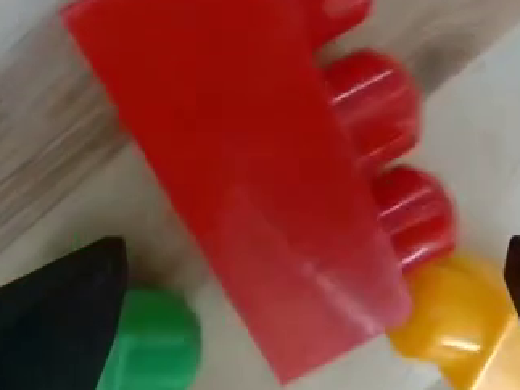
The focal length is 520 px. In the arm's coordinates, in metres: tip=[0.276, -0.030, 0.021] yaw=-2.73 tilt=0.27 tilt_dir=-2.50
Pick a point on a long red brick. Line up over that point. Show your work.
Long red brick: at (274, 181)
Spot straight below the gripper: (321, 255)
Error right in the image: about -0.010 m
Error up in the image: about 0.017 m
Image right, in the arm's axes = (cos(yaw), sin(yaw)) = (cos(-2.73), sin(-2.73)) = (-0.916, -0.400)
Image up, in the arm's axes = (-sin(yaw), cos(yaw)) = (0.400, -0.916)
Move = error right * image right + error up * image up = -0.010 * (-0.916, -0.400) + 0.017 * (0.400, -0.916) = (0.016, -0.012) m
Goal = tip + move = (0.276, -0.030) + (0.016, -0.012) = (0.292, -0.042) m
Distance to move = sqrt(0.016^2 + (-0.012)^2) = 0.02000 m
Lined up before moving (within 0.02 m)? 0.02000 >= 0.02, so no
